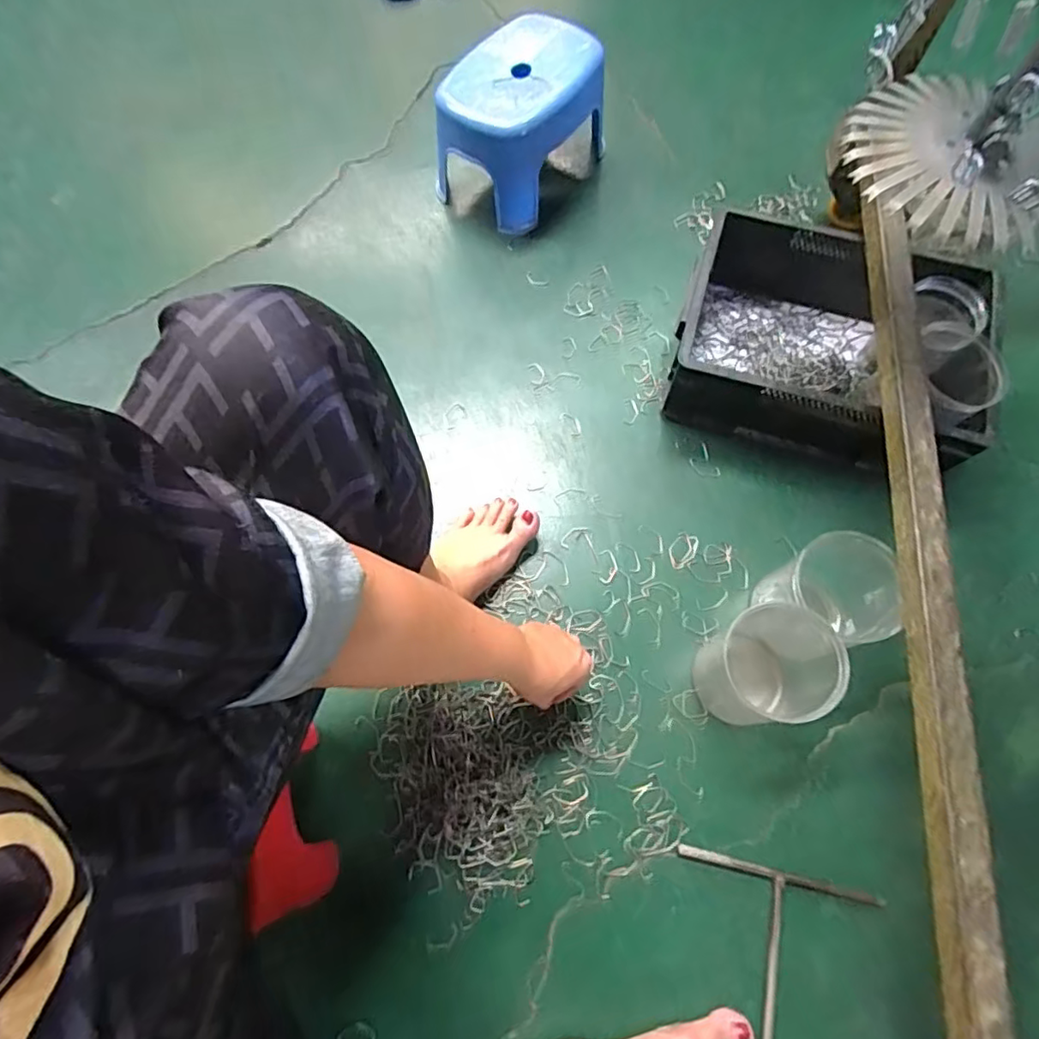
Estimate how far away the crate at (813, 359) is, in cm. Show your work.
Endpoints: (676, 338), (993, 410)
Actual size ≈ 39.5 cm
Size in pixels = sqrt((993 - 676)^2 + (410 - 338)^2) = 325 px
Focal length ≈ 580 px
Distance = focal length * actual size / size in pixels = 580 * 39.5 / 325 = 70.5 cm
